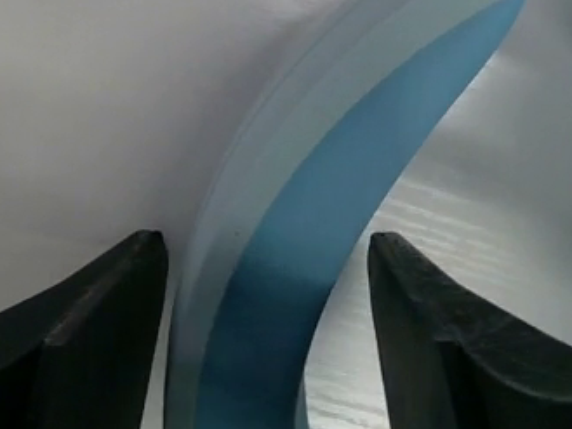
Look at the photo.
The left/right gap between the gripper fingers and the headphones measures 1.4 centimetres to the right.
